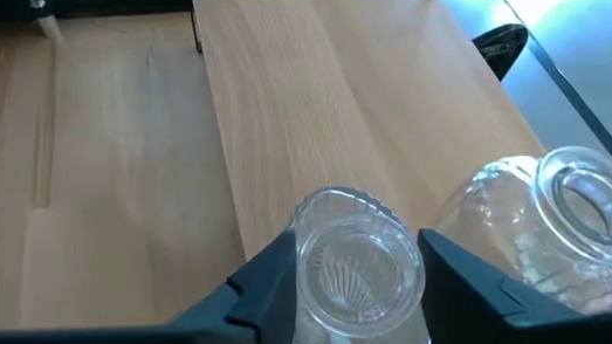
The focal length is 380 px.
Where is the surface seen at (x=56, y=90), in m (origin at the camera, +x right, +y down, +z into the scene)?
(-0.177, -0.058, 0.276)

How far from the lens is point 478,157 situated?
0.228m

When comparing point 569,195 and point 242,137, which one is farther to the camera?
point 242,137

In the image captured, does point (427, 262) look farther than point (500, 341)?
Yes

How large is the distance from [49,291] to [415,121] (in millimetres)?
231

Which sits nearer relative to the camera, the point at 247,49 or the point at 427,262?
the point at 427,262

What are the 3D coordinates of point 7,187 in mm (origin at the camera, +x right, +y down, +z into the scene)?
(-180, 10, 234)

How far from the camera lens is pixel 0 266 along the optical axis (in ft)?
0.688

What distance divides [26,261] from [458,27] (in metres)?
0.329

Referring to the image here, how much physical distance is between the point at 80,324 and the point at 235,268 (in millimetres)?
83

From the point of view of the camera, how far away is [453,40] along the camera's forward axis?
0.937ft

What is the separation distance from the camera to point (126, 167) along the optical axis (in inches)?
9.81

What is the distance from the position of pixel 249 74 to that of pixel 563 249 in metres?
0.198

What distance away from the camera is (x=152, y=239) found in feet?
0.741

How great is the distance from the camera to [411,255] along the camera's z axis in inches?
3.96

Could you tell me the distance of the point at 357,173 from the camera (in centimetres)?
21.3

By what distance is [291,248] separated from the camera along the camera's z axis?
3.65 inches

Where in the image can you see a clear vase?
(357, 280)
